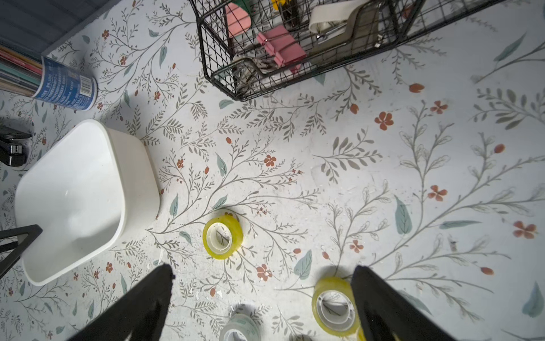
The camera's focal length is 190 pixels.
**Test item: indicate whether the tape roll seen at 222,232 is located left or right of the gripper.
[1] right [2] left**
2

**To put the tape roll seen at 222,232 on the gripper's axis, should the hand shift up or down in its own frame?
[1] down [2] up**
1

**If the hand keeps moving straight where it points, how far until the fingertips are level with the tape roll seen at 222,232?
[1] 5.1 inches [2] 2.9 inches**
1

